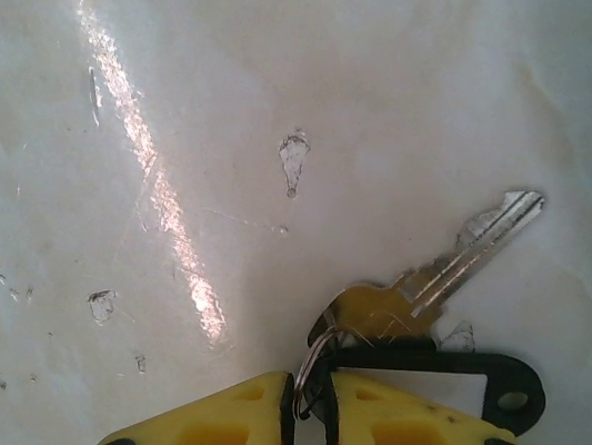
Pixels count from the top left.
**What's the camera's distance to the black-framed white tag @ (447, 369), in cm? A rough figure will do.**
9 cm

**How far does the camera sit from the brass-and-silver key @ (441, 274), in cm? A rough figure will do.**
9 cm

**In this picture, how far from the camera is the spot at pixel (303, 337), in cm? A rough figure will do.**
9 cm

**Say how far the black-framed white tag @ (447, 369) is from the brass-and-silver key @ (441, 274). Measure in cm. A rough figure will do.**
2 cm

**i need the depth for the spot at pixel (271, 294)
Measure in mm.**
92 mm

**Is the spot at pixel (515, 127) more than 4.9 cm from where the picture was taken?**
yes

